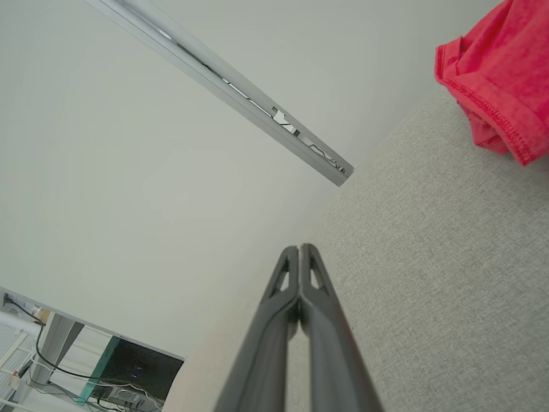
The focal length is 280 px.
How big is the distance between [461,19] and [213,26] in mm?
523

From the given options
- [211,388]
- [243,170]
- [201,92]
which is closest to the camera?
[211,388]

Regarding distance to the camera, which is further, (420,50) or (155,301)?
(155,301)

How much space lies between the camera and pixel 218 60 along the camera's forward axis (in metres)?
0.662

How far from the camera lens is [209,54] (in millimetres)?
657

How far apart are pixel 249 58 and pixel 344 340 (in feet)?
2.276

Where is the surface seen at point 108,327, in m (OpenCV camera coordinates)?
(-0.638, 0.465, 1.085)

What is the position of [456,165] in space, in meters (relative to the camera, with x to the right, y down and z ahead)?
(0.164, -0.037, 0.246)

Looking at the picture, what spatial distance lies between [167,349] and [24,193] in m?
0.751

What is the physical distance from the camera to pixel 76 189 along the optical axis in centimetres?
82.3

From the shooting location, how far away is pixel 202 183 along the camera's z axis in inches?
31.45

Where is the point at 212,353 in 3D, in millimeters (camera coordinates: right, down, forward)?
(-118, 278, 518)

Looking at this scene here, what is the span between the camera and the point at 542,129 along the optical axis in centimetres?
14.0

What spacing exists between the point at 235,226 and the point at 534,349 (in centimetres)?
77.4

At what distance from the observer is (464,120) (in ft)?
0.904

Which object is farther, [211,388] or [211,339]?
[211,339]

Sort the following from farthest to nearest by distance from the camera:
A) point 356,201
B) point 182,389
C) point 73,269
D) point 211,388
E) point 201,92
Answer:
point 73,269 → point 201,92 → point 182,389 → point 211,388 → point 356,201

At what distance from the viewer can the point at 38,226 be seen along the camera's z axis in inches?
34.77

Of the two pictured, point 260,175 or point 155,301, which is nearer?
point 260,175

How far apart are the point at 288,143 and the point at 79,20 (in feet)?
1.665

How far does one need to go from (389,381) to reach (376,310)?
5.6 cm

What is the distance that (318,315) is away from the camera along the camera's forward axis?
2.76 inches

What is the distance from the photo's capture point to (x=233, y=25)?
0.625 metres
